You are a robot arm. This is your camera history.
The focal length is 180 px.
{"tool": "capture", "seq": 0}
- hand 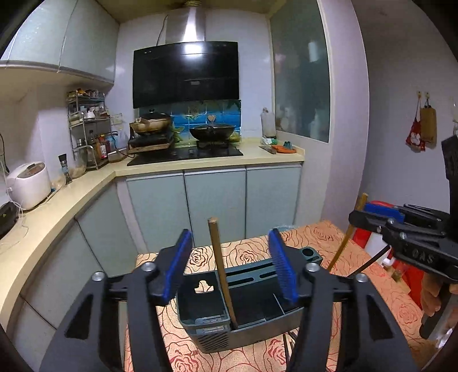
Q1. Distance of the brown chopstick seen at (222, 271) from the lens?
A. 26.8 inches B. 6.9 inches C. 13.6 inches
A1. B

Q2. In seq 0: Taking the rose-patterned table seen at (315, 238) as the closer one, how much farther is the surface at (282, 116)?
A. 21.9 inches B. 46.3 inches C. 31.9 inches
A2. C

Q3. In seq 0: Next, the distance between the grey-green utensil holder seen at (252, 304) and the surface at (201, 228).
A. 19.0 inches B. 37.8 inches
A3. B

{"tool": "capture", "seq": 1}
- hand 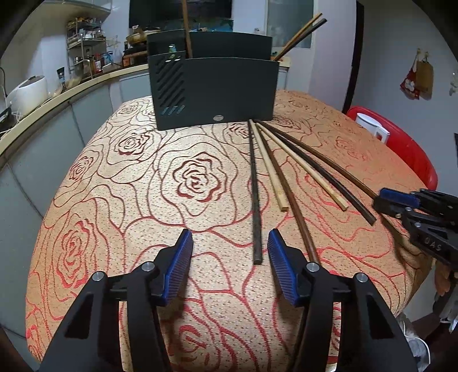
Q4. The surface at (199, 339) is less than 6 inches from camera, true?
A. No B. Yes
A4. B

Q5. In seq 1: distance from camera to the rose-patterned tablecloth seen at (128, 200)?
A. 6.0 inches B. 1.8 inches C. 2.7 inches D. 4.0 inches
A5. A

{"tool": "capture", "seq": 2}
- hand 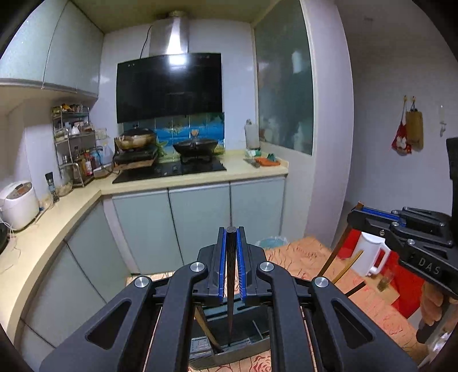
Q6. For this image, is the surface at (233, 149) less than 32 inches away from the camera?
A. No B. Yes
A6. A

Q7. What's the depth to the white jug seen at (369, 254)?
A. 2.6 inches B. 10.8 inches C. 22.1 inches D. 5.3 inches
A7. C

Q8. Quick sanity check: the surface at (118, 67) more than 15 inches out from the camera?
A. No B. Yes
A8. B

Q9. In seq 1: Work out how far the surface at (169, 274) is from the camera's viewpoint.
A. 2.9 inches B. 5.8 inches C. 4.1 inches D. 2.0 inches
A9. A

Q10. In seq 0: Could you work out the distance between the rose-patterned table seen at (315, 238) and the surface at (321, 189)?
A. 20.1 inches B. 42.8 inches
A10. A

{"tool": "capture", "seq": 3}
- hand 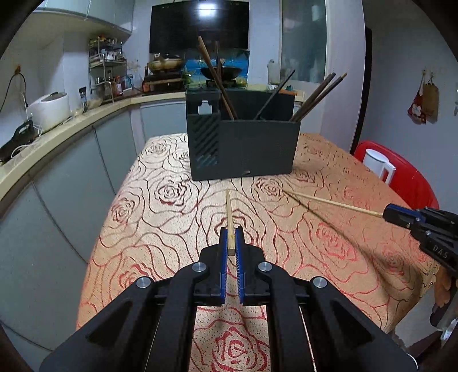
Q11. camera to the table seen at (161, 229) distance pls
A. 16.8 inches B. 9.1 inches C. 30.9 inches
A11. B

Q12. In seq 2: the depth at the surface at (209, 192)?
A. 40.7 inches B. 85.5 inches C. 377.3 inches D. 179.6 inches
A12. A

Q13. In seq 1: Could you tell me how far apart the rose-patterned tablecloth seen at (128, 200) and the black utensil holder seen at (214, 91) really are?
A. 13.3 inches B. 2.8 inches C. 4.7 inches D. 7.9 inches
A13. D

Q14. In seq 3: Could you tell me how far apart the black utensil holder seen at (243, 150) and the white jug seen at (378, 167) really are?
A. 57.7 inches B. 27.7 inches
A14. B

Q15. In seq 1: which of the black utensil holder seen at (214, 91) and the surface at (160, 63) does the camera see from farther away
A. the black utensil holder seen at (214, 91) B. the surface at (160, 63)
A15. A

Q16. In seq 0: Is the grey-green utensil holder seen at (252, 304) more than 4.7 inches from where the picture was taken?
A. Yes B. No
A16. A

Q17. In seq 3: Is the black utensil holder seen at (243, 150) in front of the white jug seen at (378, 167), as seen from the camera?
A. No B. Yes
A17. B

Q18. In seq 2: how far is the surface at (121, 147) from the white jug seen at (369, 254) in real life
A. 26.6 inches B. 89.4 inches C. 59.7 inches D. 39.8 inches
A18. C

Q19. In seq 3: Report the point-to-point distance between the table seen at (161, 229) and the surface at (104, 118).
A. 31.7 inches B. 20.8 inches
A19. A

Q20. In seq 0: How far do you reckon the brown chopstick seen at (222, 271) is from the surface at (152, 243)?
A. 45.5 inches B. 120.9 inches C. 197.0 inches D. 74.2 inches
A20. A

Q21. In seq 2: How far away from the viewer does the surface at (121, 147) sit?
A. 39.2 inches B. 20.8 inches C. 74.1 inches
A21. A

